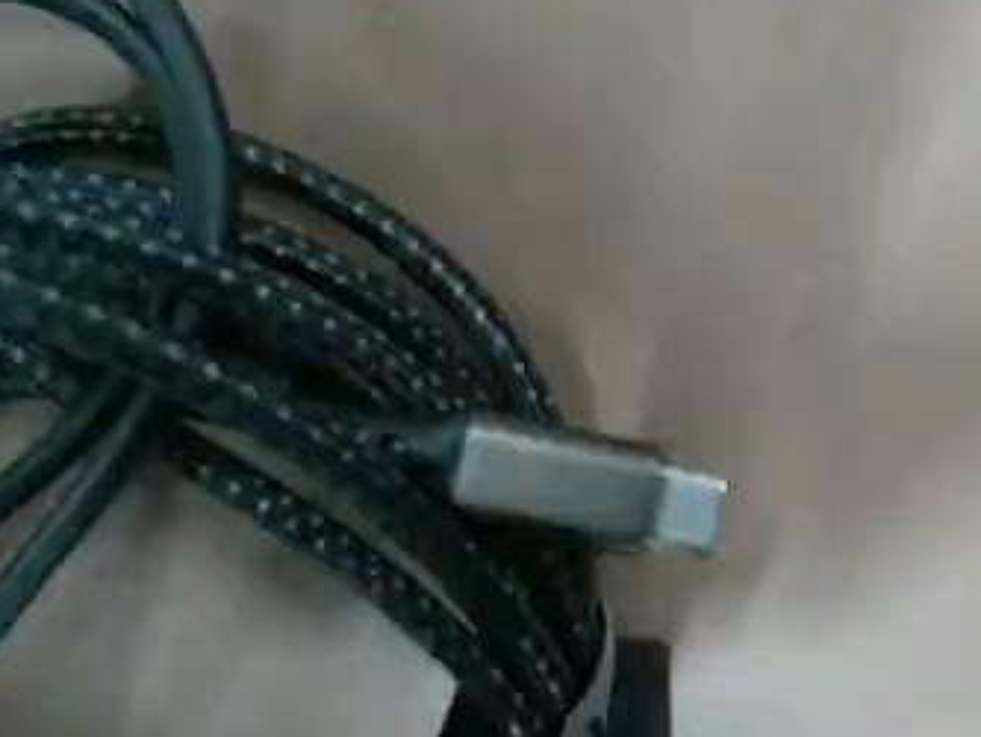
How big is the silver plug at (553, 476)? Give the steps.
True size ≈ 2.8 cm
Opposite edges: (455, 452), (724, 518)
Apparent size = √((724 − 455)² + (518 − 452)²) = 277 px
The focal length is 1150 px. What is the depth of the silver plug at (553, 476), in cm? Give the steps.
Depth = focal length × true size / apparent size = 1150 × 2.8 / 277 = 11.6 cm
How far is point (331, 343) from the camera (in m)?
0.12
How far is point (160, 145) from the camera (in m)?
0.14
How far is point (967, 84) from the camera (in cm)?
13.8
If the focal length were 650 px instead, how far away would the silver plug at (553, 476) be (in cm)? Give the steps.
Depth = focal length × true size / apparent size = 650 × 2.8 / 277 = 6.6 cm
